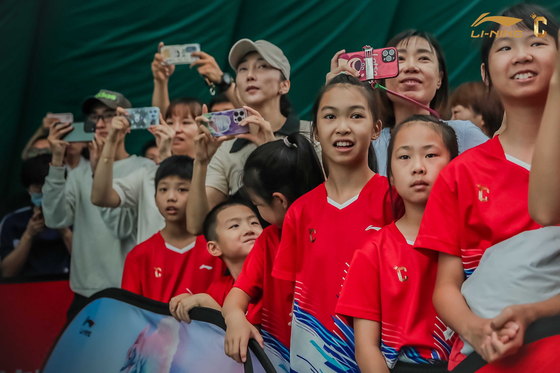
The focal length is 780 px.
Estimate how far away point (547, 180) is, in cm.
159.3
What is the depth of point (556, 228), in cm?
161.7
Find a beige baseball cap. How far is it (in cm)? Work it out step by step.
Pixel: (262, 51)
Endpoints: (231, 48), (289, 62)
Apparent size = √((289 − 231)² + (62 − 48)²) = 60 px
True size ≈ 20.2 cm
Distance = focal length × true size ÷ apparent size = 780 × 20.2 ÷ 60 = 262.6 cm
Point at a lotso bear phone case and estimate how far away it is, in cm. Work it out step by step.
Pixel: (372, 62)
Endpoints: (338, 60), (398, 64)
Apparent size = √((398 − 338)² + (64 − 60)²) = 60 px
True size ≈ 16.0 cm
Distance = focal length × true size ÷ apparent size = 780 × 16.0 ÷ 60 = 208.0 cm
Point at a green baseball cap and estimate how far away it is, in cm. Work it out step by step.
Pixel: (106, 100)
Endpoints: (82, 103), (129, 100)
Apparent size = √((129 − 82)² + (103 − 100)²) = 47 px
True size ≈ 19.1 cm
Distance = focal length × true size ÷ apparent size = 780 × 19.1 ÷ 47 = 317.0 cm
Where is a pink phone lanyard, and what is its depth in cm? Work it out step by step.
Pixel: (405, 98)
Endpoints: (371, 82), (440, 118)
Apparent size = √((440 − 371)² + (118 − 82)²) = 78 px
True size ≈ 21.4 cm
Distance = focal length × true size ÷ apparent size = 780 × 21.4 ÷ 78 = 214.0 cm
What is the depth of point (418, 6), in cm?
423.3
